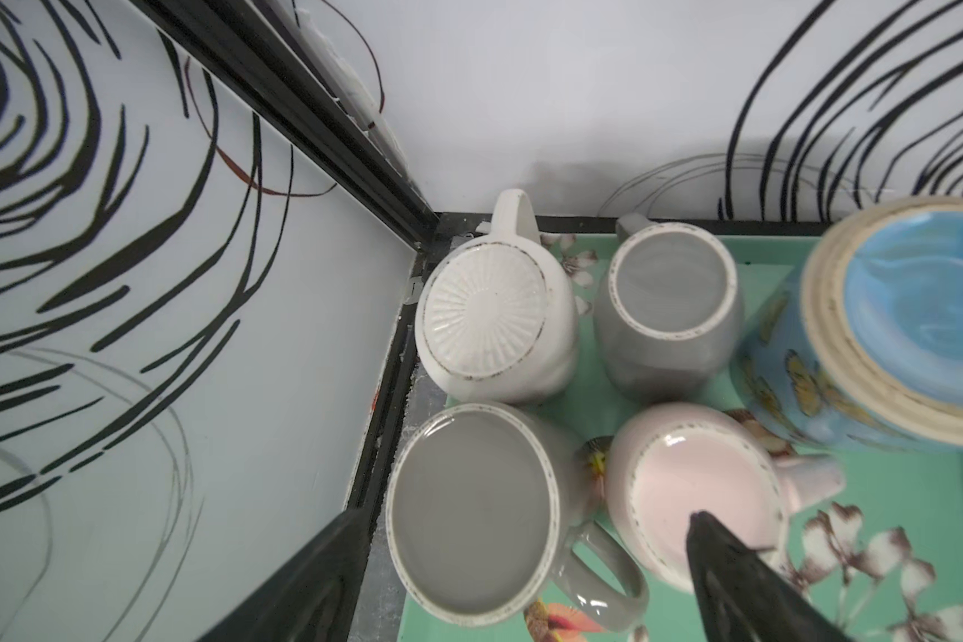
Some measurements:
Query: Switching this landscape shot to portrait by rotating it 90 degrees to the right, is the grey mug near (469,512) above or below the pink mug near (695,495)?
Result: Above.
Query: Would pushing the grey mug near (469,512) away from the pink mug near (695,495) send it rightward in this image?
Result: No.
